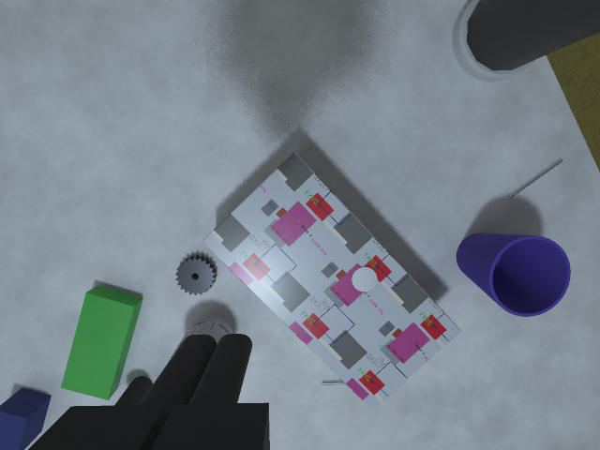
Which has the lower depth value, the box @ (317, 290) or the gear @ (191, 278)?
the box
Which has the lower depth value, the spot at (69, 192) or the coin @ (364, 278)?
the coin @ (364, 278)
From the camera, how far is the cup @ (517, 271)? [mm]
412 mm
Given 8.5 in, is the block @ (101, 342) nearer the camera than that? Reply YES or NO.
NO
